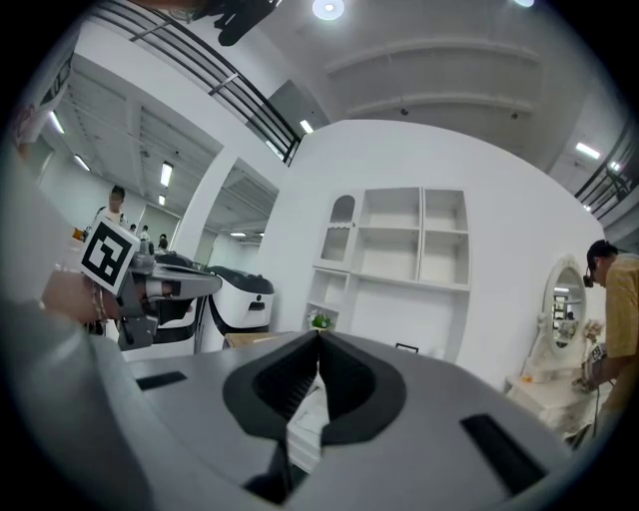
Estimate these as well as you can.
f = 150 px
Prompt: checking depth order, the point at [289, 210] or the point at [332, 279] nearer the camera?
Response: The point at [332, 279]

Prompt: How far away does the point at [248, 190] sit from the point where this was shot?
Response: 8.4 feet

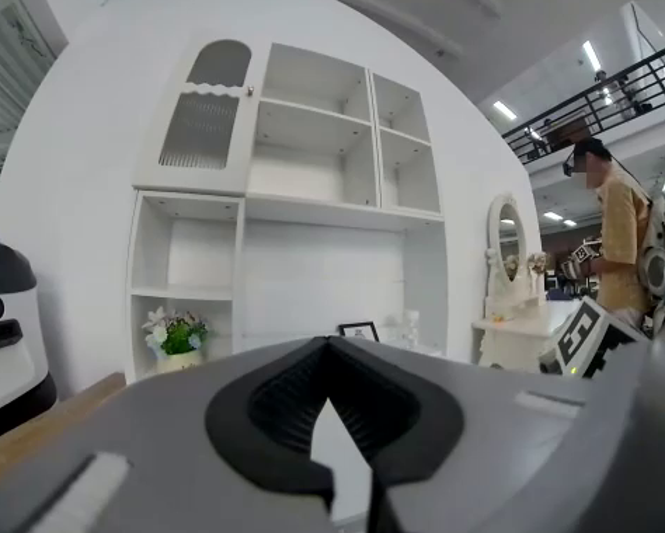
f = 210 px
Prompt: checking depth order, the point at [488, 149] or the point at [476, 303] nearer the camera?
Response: The point at [476, 303]

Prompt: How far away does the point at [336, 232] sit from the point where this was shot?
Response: 2.8 feet

